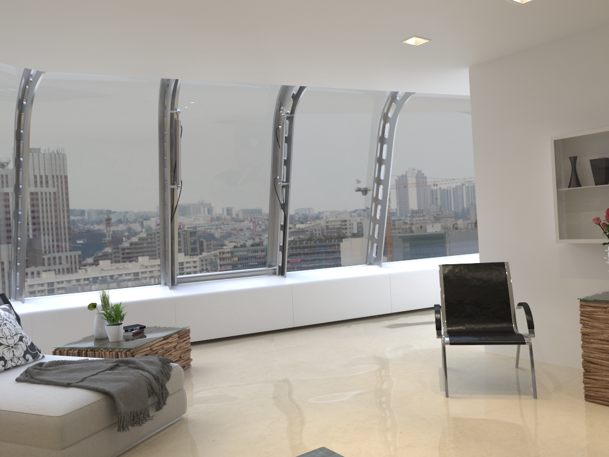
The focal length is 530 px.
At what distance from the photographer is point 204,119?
648cm

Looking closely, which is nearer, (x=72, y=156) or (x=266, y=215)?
(x=72, y=156)

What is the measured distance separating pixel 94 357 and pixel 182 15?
3011 millimetres

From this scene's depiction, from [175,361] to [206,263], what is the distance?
196 cm

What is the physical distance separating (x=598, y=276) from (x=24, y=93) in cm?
580

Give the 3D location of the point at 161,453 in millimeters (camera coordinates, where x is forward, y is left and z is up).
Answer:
(3374, 915, -1440)

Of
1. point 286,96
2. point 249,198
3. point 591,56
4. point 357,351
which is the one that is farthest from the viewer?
point 249,198

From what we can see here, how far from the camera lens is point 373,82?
573 cm

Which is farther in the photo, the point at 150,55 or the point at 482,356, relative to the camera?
the point at 482,356

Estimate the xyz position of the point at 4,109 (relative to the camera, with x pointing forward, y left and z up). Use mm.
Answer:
(5507, 3133, 1245)

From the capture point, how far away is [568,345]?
4.69 m

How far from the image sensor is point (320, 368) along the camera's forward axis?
16.8 ft

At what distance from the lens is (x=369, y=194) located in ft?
25.5

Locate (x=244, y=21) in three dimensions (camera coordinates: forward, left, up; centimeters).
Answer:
(382, 43, 150)

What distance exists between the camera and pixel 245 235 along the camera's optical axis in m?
7.13

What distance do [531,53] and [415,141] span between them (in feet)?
10.0

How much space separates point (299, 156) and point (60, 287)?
341 centimetres

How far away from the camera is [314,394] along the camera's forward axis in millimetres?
4354

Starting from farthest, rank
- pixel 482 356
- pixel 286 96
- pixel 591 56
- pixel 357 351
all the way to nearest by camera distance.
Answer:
pixel 286 96
pixel 357 351
pixel 482 356
pixel 591 56

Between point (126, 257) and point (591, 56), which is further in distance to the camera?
point (126, 257)

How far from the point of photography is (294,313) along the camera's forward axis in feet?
23.0

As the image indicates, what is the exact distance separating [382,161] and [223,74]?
10.5 ft

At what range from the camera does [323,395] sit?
433cm
